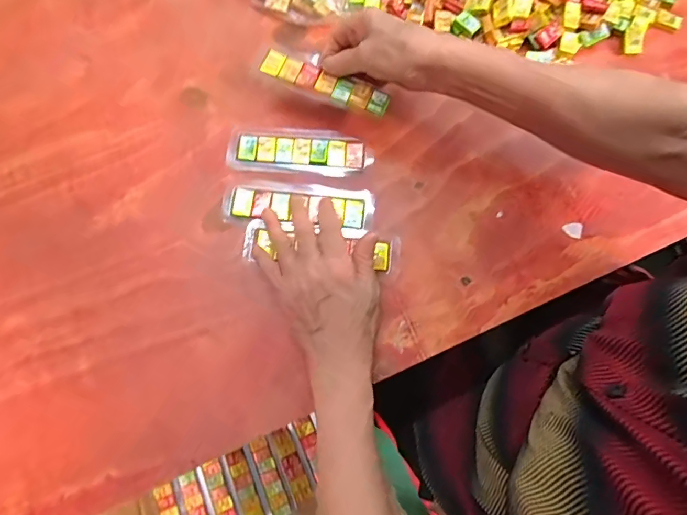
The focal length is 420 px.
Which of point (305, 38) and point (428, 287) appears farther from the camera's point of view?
point (305, 38)

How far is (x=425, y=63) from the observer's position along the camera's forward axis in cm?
33.1

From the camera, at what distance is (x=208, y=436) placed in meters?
0.34

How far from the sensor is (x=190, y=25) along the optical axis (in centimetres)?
43.9

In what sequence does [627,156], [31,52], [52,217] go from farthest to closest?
[31,52] → [52,217] → [627,156]

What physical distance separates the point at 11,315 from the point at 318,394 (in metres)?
0.28

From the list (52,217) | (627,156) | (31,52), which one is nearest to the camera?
(627,156)

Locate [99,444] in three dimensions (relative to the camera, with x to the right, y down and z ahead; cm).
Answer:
(-19.9, 15.2, 33.5)

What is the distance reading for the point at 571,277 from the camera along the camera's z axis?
383 mm

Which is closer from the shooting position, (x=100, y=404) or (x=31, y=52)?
(x=100, y=404)

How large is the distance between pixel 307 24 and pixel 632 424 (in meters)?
0.44

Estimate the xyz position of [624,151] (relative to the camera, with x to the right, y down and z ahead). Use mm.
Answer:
(220, -83, 329)

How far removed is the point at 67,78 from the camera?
42.3 centimetres

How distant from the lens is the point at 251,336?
1.184 feet

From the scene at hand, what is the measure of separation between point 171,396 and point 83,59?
0.36 m

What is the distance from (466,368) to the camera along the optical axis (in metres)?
0.47

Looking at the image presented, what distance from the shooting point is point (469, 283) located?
38.0cm

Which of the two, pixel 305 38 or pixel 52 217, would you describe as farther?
pixel 305 38

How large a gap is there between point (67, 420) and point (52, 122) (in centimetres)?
28.5

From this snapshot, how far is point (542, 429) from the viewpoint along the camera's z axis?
12.21 inches

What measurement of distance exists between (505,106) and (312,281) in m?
0.21

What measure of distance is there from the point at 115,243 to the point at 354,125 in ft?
0.81

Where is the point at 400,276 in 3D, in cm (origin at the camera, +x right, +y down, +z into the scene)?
(5.2, 1.7, 37.7)
